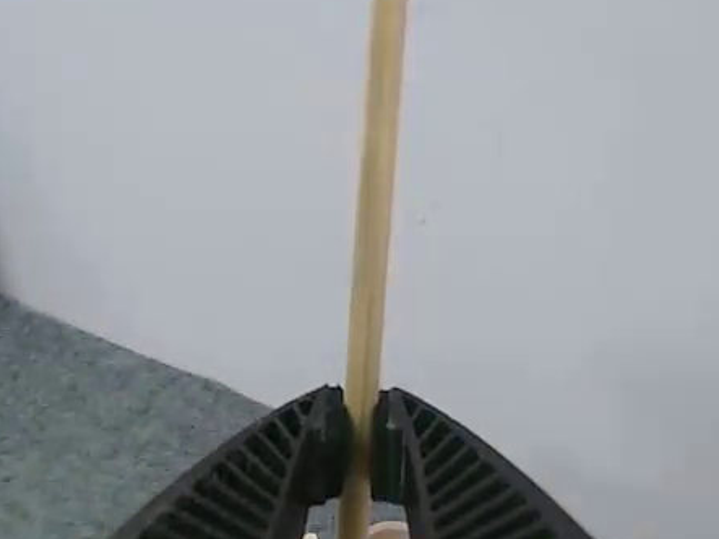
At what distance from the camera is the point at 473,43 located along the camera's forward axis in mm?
319

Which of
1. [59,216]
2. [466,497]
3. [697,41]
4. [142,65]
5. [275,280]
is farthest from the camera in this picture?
[59,216]

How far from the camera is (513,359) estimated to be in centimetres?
40.3

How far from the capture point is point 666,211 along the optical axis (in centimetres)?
32.1

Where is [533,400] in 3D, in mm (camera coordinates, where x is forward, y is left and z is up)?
(414, -99, -75)

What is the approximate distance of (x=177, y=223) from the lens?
1.500 ft

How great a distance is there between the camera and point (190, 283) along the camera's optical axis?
1.578 ft

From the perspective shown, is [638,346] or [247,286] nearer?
[638,346]

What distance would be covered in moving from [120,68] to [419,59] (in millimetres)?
176

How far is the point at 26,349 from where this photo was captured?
1.740ft

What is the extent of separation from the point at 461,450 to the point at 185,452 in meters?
0.395

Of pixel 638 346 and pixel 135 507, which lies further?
pixel 135 507

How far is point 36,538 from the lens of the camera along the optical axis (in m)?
0.419

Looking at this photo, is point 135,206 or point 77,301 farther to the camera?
point 77,301

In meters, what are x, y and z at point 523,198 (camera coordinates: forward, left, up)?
(0.348, -0.079, 0.034)

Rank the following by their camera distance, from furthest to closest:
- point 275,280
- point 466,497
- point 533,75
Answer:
point 275,280
point 533,75
point 466,497

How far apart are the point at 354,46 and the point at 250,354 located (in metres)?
0.232

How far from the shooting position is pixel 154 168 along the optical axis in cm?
44.0

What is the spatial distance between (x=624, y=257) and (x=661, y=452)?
0.125 m

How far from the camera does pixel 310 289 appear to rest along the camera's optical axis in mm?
440

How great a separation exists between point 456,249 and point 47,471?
279 mm

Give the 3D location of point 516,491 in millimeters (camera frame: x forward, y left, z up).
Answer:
(96, -21, -29)

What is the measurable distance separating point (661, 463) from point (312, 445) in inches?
13.49
